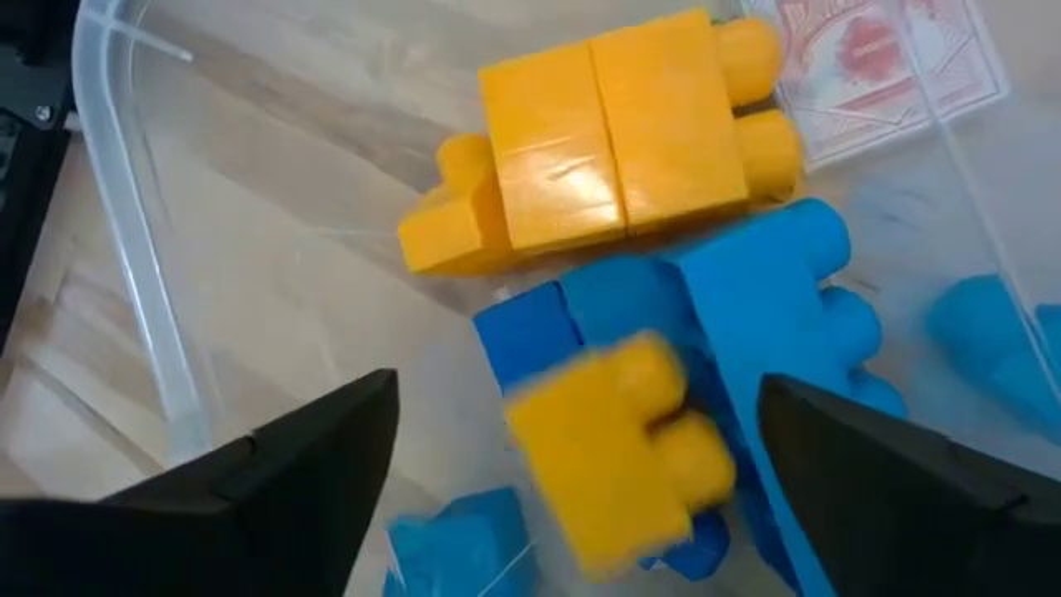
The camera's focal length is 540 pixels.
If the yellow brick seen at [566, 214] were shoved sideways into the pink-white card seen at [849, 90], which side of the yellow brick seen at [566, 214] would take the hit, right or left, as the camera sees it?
Right
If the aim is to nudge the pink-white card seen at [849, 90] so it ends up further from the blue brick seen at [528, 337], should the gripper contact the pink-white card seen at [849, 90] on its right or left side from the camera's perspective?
Left
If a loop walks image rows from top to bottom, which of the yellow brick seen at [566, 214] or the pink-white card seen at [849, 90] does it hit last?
The yellow brick
